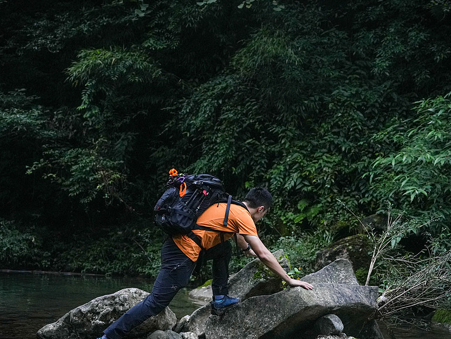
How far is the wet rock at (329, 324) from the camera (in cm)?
478.5
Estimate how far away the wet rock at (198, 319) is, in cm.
596.5
